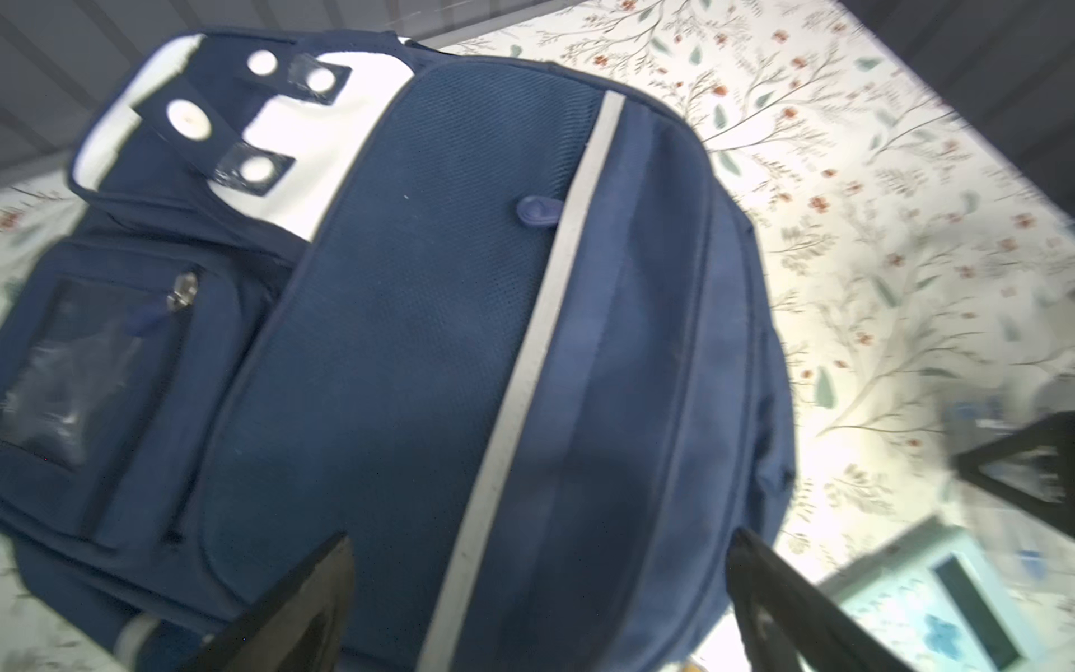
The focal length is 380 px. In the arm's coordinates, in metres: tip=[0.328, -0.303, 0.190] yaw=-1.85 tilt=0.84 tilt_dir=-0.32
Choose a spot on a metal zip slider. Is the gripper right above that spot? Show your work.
Metal zip slider: pixel (185, 290)
Where the gripper would land: (530, 539)
Error right in the image ≈ -0.151 m
Error up in the image ≈ 0.091 m
Image right, in the arm's axes = (cos(yaw), sin(yaw)) = (cos(-1.85), sin(-1.85)) = (-0.276, -0.961)
Image up, in the arm's axes = (-sin(yaw), cos(yaw)) = (0.961, -0.276)
Move = error right * image right + error up * image up = -0.151 * (-0.276, -0.961) + 0.091 * (0.961, -0.276) = (0.129, 0.120) m
New position = tip + move = (0.328, -0.303) + (0.129, 0.120) = (0.457, -0.183) m
Distance to move = sqrt(0.129^2 + 0.120^2) = 0.176 m
Lined up (within 0.02 m)? 0.176 >= 0.02, so no
